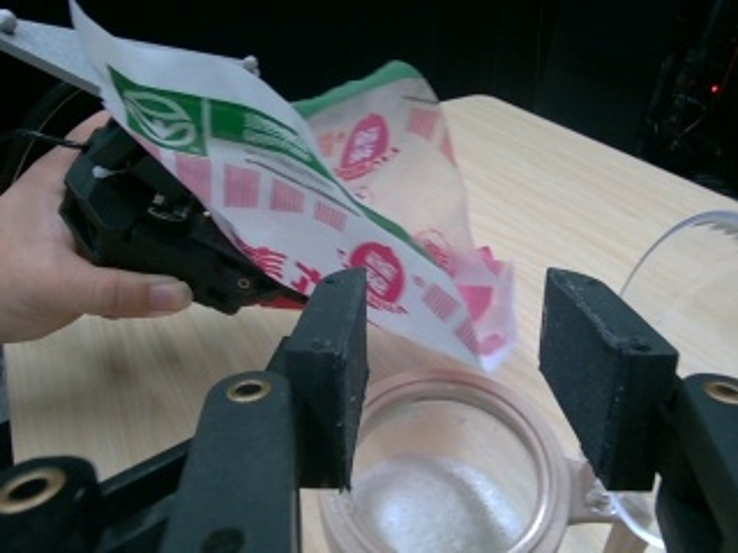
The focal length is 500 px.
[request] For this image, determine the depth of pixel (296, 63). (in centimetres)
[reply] 127.3
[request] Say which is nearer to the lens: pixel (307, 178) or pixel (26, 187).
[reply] pixel (307, 178)
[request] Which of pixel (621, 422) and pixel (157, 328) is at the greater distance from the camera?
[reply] pixel (157, 328)
